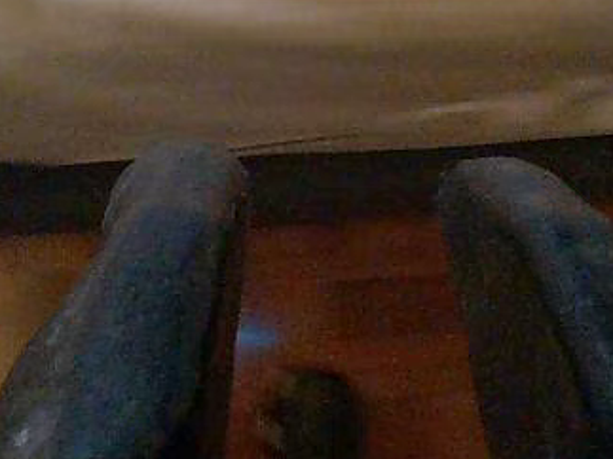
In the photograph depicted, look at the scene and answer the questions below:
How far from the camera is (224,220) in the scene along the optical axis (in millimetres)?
77

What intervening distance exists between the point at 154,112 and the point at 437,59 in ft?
0.38

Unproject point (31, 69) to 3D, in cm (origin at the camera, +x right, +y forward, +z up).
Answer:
(-9.9, 27.3, 5.8)

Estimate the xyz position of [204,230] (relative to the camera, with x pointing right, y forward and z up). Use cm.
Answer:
(-1.0, 7.4, 0.0)

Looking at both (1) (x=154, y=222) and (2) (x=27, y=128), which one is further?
(2) (x=27, y=128)

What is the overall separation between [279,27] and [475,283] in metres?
0.19

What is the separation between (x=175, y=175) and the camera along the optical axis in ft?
0.27

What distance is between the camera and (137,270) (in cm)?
6.7

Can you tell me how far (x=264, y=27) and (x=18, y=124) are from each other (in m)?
0.12

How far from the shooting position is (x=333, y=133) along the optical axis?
1.166ft

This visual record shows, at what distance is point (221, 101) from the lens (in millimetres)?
309

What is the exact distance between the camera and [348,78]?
0.30 meters

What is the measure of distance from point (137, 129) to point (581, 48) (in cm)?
18.7

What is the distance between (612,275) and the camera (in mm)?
69

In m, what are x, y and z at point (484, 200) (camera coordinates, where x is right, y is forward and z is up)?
(0.020, 0.087, 0.003)

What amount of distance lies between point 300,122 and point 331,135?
0.077ft

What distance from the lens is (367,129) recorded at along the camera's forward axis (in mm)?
355

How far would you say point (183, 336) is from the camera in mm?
64

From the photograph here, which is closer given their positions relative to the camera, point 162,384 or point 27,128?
point 162,384
